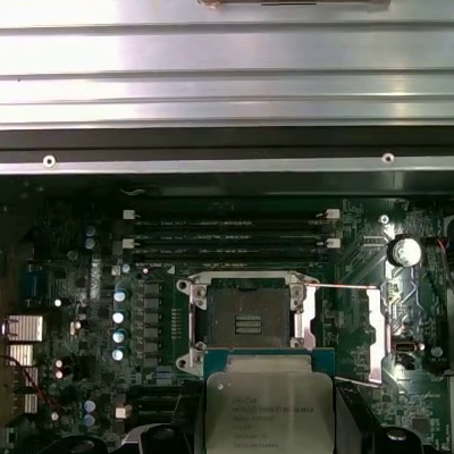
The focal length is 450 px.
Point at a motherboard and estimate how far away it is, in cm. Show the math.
Location: (141, 285)
Edges: (9, 320), (446, 323)
Span in the image = √((446 - 9)² + (323 - 320)²) = 437 px
Physical span ≈ 30.2 cm
Distance from the camera = focal length · physical span / span in the image = 450 · 30.2 / 437 = 31.1 cm
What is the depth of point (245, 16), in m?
0.36
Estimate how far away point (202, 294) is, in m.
0.32
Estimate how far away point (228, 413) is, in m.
0.15
